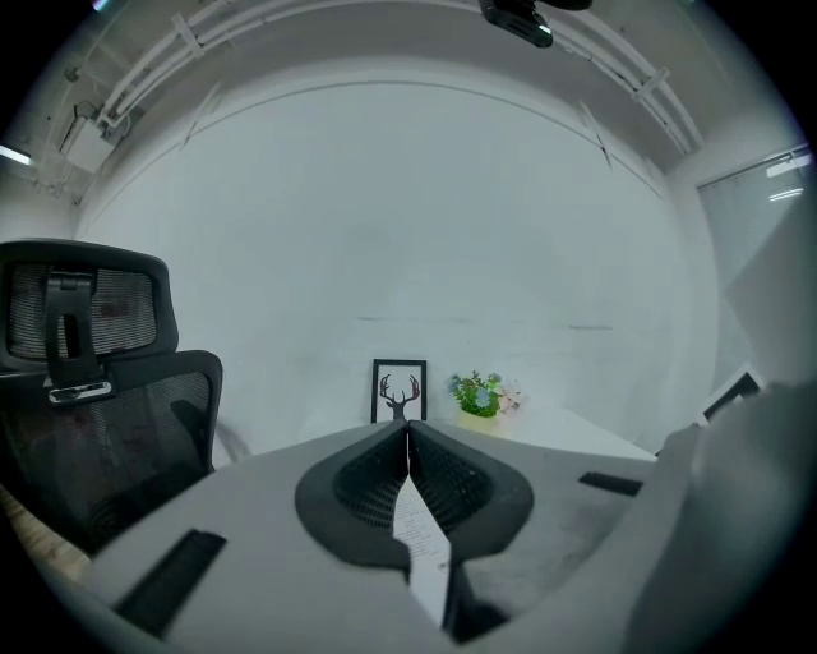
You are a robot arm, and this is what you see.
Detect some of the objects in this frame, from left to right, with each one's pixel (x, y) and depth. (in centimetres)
1. black framed deer picture: [398, 392]; 51.7 cm
2. potted flower plant: [480, 400]; 42.6 cm

